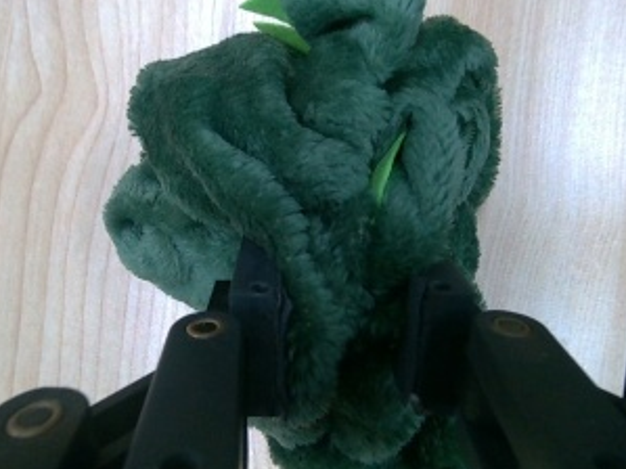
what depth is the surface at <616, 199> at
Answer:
Approximately 18.8 centimetres.
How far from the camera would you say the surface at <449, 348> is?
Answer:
Approximately 7.5 centimetres.
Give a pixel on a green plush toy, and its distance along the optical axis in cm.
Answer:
<313, 179>, 7.2 centimetres
